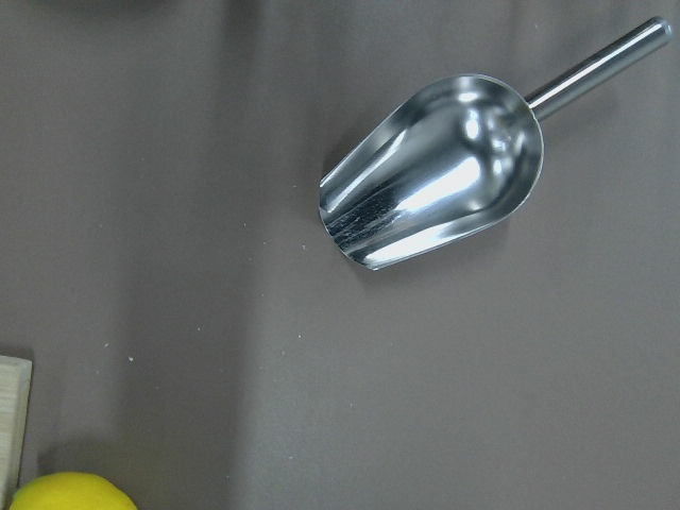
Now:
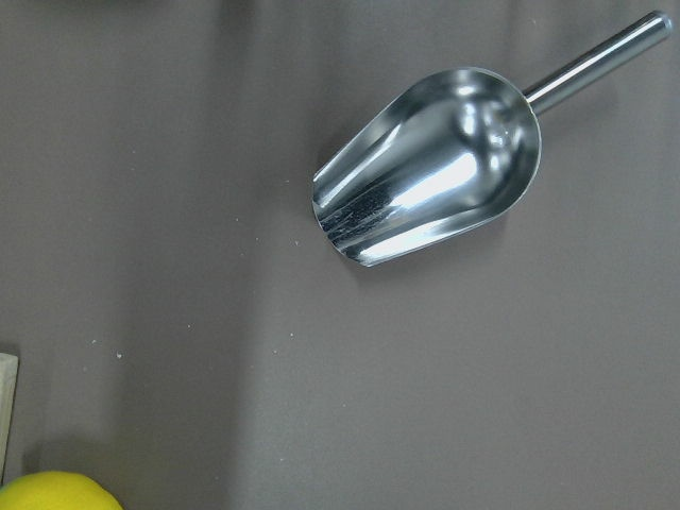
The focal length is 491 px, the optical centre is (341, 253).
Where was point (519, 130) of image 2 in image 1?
[521, 134]
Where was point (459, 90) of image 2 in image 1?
[462, 97]
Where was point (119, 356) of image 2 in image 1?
[131, 359]
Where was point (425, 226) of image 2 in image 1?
[430, 230]
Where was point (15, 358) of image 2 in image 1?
[29, 363]
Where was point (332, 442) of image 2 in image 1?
[339, 441]
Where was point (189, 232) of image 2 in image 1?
[198, 237]
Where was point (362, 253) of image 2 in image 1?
[368, 257]
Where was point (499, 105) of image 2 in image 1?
[502, 111]
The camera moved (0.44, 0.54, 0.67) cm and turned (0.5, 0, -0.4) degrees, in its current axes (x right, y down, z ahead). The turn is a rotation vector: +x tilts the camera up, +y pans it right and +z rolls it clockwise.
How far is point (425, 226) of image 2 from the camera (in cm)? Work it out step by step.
Match in image 1: (430, 230)
Lens distortion: small
Corrected for the turn = (430, 230) rotated by (-0.5, 0, 0.4) degrees = (430, 235)
Disparity in y = 235 - 226 = 9 px, too small to triangulate
Depth ≈ 31.9 cm
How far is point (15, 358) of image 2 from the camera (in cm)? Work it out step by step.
Match in image 1: (29, 363)
Lens distortion: small
Corrected for the turn = (29, 363) rotated by (-0.5, 0, 0.4) degrees = (28, 365)
Disparity in x = 28 - 15 = 13 px
Pixels from centre = 28 - 341 = -313 px
Depth = (focal length × move right - pixels from centre × move ahead) / disparity = (491 × 0.44 - (-313) × 0.67) / 13 = (216.04 - (-209.71)) / 13 = 425.75 / 13 = 32.8 cm
